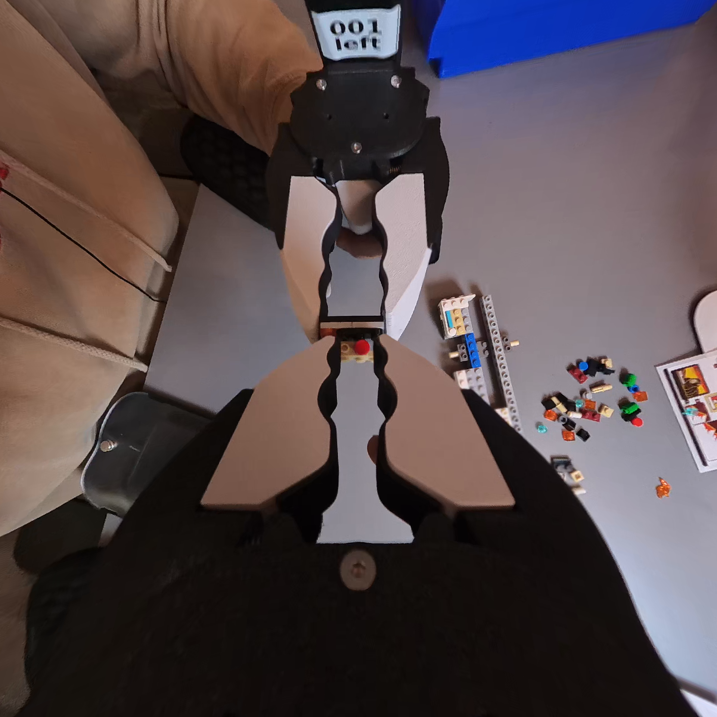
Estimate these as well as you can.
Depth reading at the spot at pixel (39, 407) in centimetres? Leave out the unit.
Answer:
21.9
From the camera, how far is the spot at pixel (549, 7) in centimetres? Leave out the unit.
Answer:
26.5
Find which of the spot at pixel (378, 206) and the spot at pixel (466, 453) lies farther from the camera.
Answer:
spot at pixel (378, 206)
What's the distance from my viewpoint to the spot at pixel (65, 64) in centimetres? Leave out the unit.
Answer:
22.3
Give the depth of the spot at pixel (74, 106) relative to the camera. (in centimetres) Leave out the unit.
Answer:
22.7
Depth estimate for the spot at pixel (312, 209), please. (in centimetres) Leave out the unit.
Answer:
16.2
